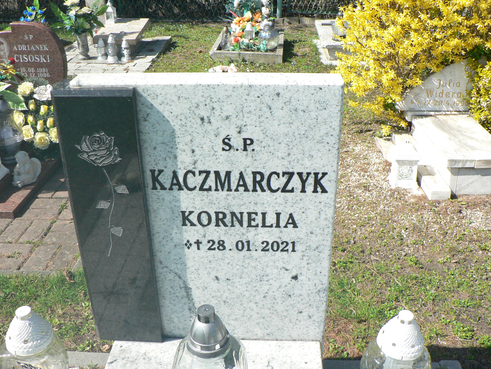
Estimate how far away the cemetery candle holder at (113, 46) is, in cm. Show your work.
Edges: (111, 34), (112, 62)
Real span ≈ 26.4 cm
Span in the image = √((112 - 111)² + (62 - 34)²) = 28 px
Focal length ≈ 510 px
Depth = focal length · real span / span in the image = 510 · 26.4 / 28 = 480.9 cm
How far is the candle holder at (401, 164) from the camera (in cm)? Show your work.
Edges: (407, 139), (403, 188)
Real span ≈ 25.1 cm
Span in the image = √((407 - 403)² + (188 - 139)²) = 49 px
Depth = focal length · real span / span in the image = 510 · 25.1 / 49 = 261.2 cm
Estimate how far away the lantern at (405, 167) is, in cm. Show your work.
Edges: (407, 140), (403, 188)
Real span ≈ 25.0 cm
Span in the image = √((407 - 403)² + (188 - 140)²) = 48 px
Depth = focal length · real span / span in the image = 510 · 25.0 / 48 = 265.6 cm
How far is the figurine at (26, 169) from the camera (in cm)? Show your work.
Edges: (21, 150), (21, 187)
Real span ≈ 19.0 cm
Span in the image = 187 - 150 = 37 px
Depth = focal length · real span / span in the image = 510 · 19.0 / 37 = 261.9 cm
